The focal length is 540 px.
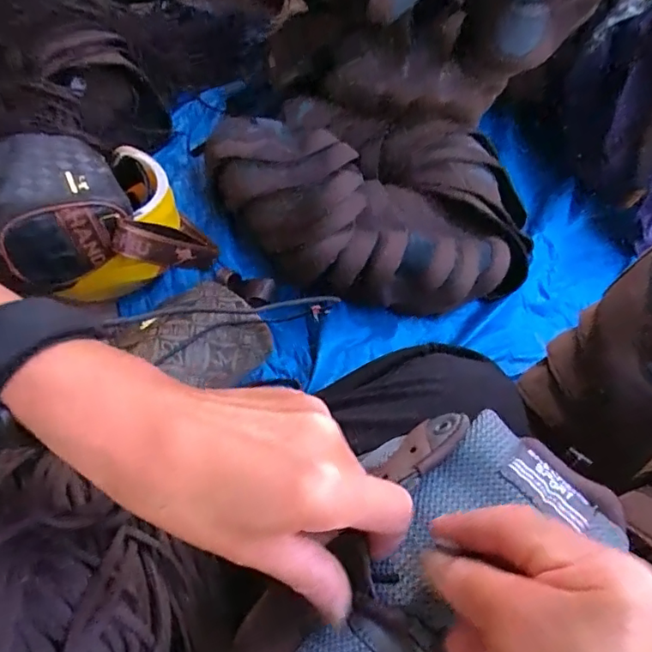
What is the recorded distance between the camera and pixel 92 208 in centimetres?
61.0

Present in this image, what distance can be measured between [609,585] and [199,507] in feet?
0.415

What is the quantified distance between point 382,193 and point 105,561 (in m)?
0.661

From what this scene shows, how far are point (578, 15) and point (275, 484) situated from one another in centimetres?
81.0

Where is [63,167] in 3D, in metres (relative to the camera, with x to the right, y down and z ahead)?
(-0.336, -0.202, 0.686)

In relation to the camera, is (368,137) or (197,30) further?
(197,30)

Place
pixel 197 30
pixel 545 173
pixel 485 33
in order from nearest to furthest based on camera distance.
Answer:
pixel 485 33
pixel 545 173
pixel 197 30

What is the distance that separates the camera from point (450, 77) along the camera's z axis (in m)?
0.812

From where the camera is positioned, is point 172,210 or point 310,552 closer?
point 310,552

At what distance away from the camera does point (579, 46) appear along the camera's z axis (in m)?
0.907

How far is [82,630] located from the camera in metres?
0.238

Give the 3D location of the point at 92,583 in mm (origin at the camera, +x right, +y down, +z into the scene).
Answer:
(-109, 121, 252)

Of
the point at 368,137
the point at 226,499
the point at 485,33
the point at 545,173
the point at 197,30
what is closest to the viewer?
the point at 226,499

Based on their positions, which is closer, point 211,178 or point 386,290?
point 386,290

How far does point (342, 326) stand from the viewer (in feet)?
2.581

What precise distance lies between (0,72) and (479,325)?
911 millimetres

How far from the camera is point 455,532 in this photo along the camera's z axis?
202 mm

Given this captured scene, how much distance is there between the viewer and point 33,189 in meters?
0.670

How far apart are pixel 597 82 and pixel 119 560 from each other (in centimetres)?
101.8

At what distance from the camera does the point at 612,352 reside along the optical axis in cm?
34.3

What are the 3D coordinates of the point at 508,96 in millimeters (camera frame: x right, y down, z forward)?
(326, -411, 962)

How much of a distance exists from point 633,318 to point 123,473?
1.022ft

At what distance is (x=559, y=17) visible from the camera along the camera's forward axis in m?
0.734
